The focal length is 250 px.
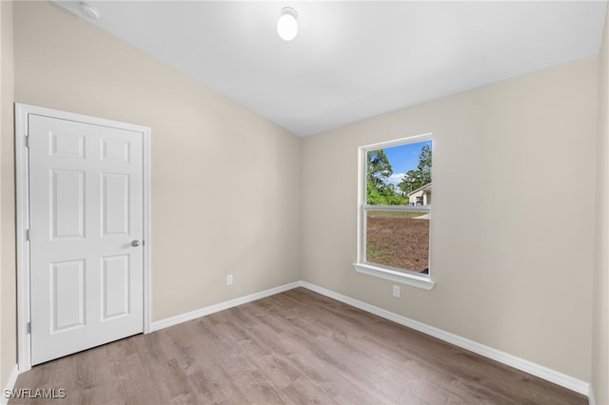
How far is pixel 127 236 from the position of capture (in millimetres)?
2477

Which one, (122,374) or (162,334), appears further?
(162,334)

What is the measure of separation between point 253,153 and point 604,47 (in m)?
3.17

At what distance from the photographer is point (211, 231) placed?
120 inches

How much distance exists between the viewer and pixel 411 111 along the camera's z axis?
2693 millimetres

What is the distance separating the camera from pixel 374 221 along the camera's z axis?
318 centimetres

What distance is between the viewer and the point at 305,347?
2340 mm

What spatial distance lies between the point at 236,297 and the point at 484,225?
113 inches

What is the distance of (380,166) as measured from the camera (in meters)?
3.14

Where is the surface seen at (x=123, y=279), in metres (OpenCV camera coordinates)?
(-1.77, 0.76, 2.46)

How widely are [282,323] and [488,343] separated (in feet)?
6.36

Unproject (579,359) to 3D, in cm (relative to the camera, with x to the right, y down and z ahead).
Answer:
(194, 111, 178)

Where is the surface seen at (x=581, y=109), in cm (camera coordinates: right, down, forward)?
(195, -65, 177)

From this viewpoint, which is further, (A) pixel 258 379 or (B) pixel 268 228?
(B) pixel 268 228

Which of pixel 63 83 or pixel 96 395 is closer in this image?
pixel 96 395

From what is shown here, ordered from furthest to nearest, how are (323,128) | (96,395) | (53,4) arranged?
(323,128)
(53,4)
(96,395)

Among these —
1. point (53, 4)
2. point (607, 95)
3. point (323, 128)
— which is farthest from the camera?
point (323, 128)

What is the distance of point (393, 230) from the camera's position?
2.98 meters

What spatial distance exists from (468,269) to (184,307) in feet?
9.69

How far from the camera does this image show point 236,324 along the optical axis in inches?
109

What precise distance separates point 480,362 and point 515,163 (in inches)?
65.2

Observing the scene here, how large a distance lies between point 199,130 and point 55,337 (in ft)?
7.58

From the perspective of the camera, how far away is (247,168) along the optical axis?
11.1 ft
